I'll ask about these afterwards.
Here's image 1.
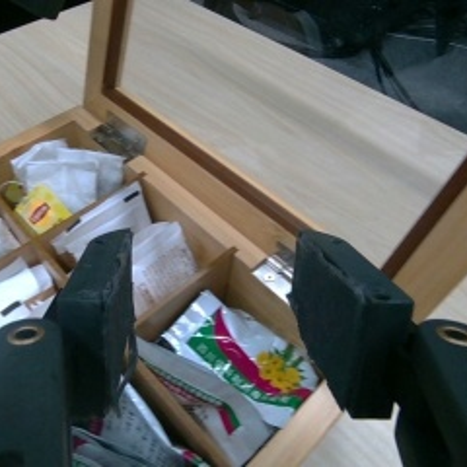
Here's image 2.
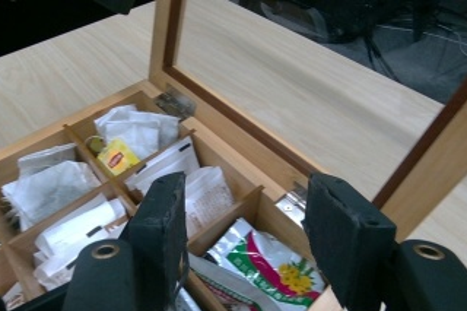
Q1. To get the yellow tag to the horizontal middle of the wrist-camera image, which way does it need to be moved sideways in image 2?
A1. right

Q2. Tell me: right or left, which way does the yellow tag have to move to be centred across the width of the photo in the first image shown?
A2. right

